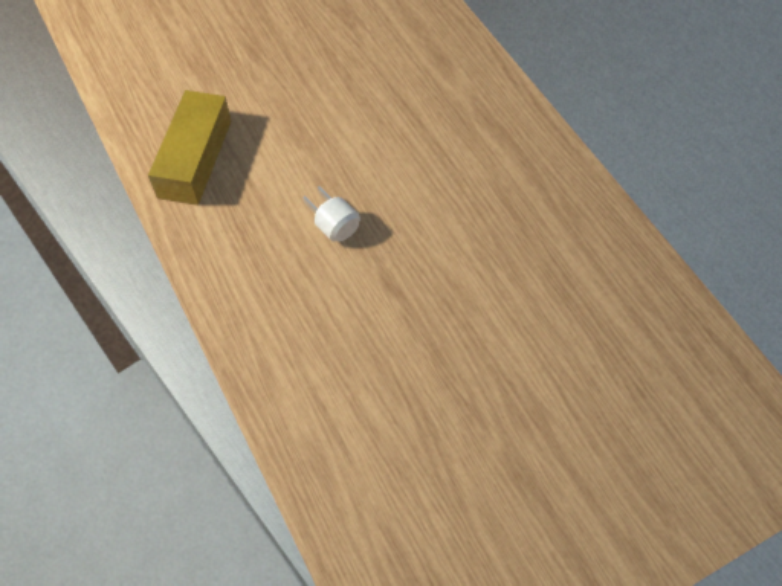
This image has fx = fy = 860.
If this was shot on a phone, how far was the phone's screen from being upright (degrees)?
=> 60
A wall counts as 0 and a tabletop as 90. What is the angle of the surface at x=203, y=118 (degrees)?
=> 90
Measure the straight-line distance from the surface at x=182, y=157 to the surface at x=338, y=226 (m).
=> 0.121
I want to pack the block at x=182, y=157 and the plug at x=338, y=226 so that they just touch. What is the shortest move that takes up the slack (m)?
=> 0.074
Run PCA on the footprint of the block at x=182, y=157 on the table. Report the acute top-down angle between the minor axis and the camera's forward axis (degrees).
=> 78
